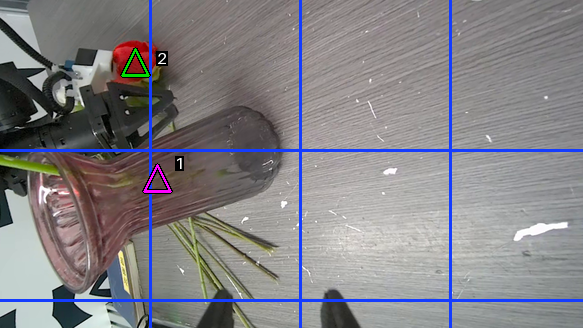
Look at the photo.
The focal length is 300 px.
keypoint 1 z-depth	0.234 m.
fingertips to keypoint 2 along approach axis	0.373 m.
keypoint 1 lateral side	Left.
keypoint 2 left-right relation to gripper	Left.
